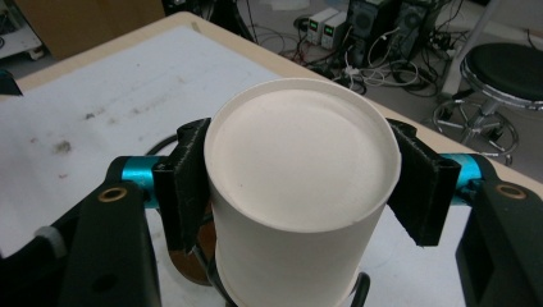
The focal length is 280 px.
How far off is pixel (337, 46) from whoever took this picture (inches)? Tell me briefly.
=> It's roughly 67.3 in from the lens.
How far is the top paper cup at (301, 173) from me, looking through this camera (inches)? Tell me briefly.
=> Looks like 3.4 in.
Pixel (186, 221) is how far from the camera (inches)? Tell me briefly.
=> Somewhere near 3.2 in.
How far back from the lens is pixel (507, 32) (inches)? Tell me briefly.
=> Approximately 70.9 in.
